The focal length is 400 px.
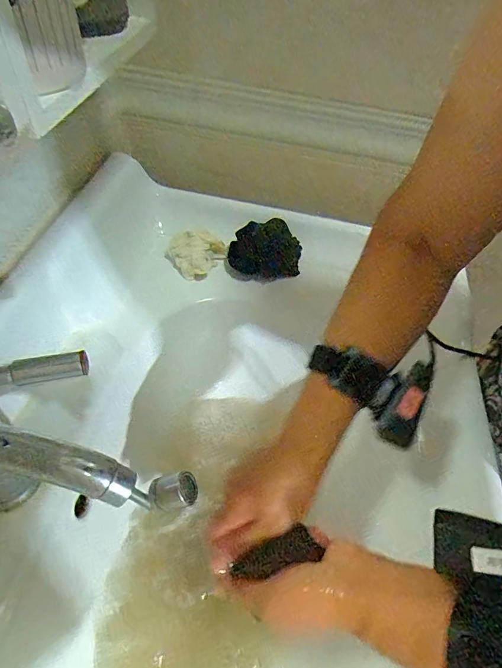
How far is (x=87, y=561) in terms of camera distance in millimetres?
372

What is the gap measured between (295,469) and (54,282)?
0.312m

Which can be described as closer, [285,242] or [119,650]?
[119,650]

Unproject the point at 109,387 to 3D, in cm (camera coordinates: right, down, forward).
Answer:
(-15.5, 5.9, 43.5)

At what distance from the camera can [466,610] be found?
22.4 cm

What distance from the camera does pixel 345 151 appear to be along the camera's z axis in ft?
1.743

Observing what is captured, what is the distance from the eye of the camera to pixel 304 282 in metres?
0.532

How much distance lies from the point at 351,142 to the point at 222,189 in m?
0.211

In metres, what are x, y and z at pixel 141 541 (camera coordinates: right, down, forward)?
(-0.113, 0.213, 0.407)

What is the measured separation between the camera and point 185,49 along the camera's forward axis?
48.6cm

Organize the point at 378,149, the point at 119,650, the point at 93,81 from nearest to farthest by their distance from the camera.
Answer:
the point at 93,81 < the point at 119,650 < the point at 378,149

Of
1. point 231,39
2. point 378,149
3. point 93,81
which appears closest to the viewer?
point 93,81

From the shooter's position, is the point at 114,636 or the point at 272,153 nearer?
the point at 114,636

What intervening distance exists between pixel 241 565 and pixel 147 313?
0.290 meters

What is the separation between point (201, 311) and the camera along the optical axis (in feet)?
1.651

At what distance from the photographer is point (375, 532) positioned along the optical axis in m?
0.408

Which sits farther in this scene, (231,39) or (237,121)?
(237,121)

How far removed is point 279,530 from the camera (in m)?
0.301

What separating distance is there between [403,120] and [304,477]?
0.454m

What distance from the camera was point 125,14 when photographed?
0.341 metres

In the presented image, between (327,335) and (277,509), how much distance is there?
14.7 cm

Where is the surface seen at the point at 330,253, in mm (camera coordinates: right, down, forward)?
(107, -108, 533)

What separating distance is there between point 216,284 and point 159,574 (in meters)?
0.338
